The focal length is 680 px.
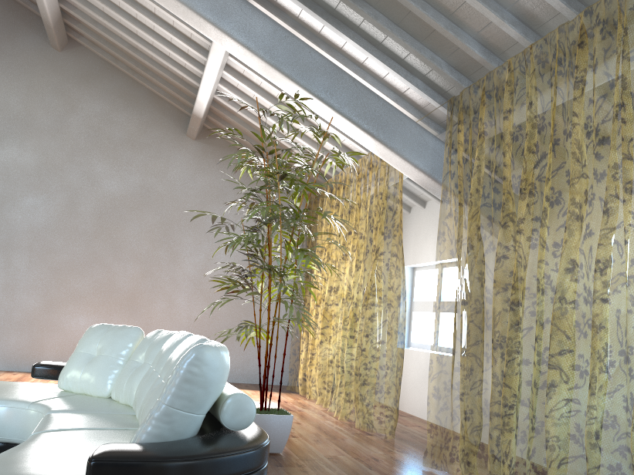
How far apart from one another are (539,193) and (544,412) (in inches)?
117

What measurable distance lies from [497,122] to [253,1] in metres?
5.76

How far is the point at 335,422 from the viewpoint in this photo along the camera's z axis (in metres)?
6.21

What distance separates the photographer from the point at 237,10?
16.3 feet

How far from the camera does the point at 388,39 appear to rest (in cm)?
497

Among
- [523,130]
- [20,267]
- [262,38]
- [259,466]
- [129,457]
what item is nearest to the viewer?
[129,457]

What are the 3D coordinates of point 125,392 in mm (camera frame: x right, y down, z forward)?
(-996, 811, 3591)

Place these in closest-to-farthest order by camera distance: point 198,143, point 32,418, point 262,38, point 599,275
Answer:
point 32,418 < point 262,38 < point 198,143 < point 599,275

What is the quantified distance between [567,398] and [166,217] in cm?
790

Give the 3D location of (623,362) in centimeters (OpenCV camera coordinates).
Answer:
(348, 141, 761)

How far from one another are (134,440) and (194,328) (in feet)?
23.4

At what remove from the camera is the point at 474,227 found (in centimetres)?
1538

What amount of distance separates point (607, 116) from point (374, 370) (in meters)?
12.0

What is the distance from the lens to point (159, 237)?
29.8 ft

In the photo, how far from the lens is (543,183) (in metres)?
9.69

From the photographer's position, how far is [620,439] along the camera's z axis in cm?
761

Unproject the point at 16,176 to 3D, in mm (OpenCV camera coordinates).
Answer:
(-3747, -754, 8731)

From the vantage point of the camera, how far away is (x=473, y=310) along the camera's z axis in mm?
14792

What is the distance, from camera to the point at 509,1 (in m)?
3.92

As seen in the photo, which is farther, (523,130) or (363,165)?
(363,165)

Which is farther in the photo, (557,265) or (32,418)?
(557,265)

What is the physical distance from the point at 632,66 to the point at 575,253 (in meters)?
5.18
